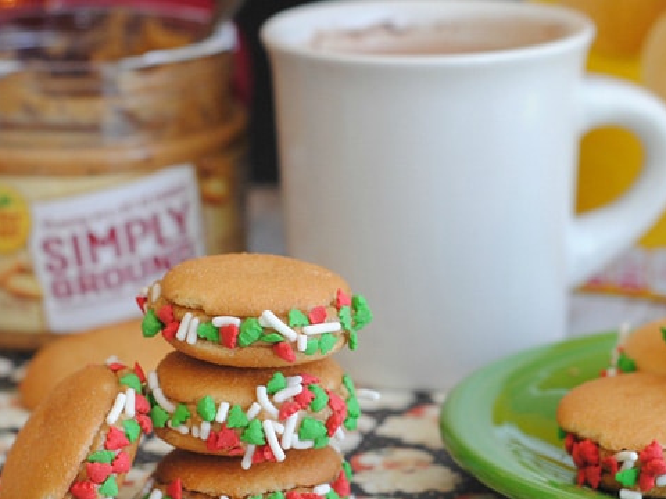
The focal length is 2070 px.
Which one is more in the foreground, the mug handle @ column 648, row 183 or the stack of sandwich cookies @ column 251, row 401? the stack of sandwich cookies
